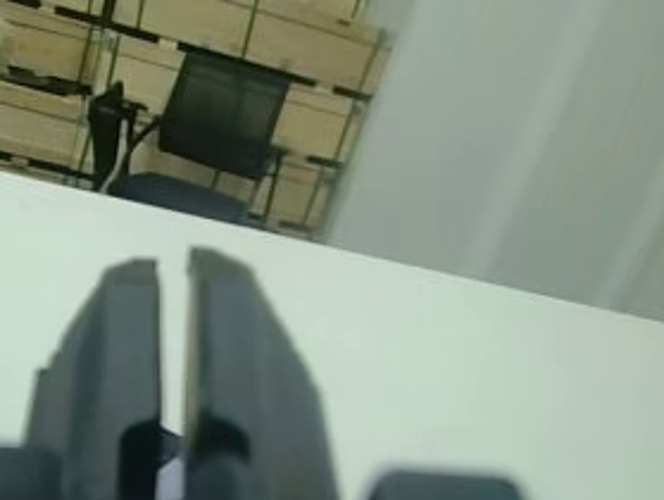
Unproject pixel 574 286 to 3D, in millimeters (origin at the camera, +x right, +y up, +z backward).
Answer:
(1025, -174, -3372)

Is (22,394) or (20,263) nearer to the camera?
(22,394)

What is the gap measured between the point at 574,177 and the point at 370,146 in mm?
854

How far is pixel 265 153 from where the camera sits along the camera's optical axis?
2.781m

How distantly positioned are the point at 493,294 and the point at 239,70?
2149mm

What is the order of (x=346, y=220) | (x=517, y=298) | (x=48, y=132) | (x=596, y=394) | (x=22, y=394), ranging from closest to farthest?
(x=22, y=394)
(x=596, y=394)
(x=517, y=298)
(x=48, y=132)
(x=346, y=220)

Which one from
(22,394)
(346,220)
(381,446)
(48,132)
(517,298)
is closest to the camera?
(22,394)

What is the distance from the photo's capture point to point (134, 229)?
0.587m

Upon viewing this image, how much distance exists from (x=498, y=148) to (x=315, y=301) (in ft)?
9.079

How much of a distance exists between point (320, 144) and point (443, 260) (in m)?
0.741

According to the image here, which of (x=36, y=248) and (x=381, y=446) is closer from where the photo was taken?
(x=381, y=446)

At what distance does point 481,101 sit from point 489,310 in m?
2.575

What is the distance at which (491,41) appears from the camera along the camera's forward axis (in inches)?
122.31

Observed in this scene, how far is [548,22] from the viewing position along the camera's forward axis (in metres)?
3.123

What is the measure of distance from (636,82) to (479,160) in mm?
647

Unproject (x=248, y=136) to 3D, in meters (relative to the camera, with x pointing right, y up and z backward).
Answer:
(-0.320, 0.435, -2.758)

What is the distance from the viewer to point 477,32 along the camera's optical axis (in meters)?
3.091

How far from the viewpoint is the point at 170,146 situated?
266.6 cm

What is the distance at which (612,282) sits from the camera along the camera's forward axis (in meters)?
3.396

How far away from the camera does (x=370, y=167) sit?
3138 mm

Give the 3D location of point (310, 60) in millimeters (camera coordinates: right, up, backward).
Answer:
(-100, 786, -3094)

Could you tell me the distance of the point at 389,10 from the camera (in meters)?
3.162

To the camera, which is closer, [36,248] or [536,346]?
[36,248]
